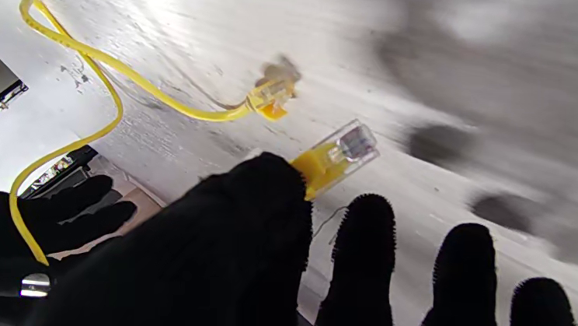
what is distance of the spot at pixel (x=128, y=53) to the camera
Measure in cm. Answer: Depth: 28.5 centimeters.
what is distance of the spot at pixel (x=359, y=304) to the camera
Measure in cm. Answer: Depth: 11.8 centimeters.
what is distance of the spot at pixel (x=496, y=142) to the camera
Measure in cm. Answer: Depth: 12.0 centimeters.
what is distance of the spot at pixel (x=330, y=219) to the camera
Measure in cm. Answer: Depth: 25.8 centimeters.
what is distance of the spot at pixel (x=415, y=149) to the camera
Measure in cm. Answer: Depth: 14.8 centimeters.
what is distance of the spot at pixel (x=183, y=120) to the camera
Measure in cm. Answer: Depth: 31.0 centimeters.
